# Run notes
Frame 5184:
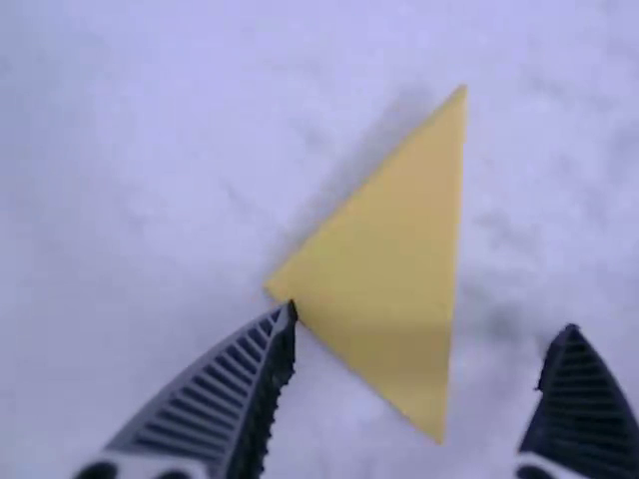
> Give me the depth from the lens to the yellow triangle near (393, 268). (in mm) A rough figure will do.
Depth: 114 millimetres.
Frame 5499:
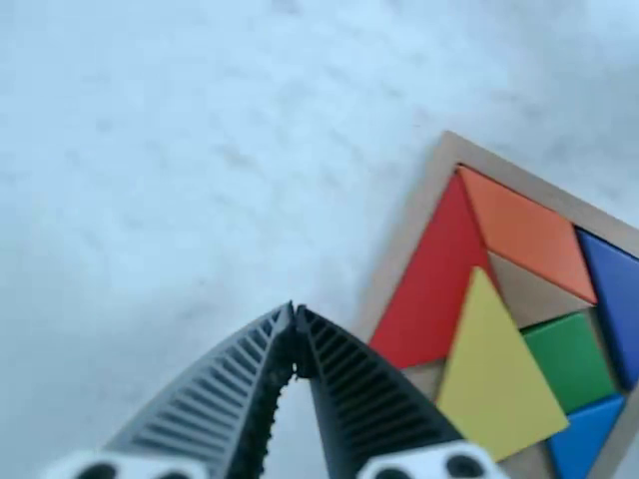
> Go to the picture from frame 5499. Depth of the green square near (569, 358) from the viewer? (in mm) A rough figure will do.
It's roughly 179 millimetres from the lens.
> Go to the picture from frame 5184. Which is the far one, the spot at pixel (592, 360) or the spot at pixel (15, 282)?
The spot at pixel (15, 282) is the farther one.
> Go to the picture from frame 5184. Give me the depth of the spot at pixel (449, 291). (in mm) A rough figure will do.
Somewhere near 113 millimetres.
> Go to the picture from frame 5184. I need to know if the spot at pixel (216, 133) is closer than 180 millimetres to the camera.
Yes
